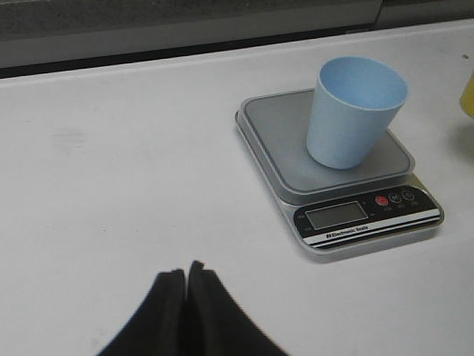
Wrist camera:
A grasp on the cup at (360, 94) requires a jaw opening of about 6.9 centimetres.
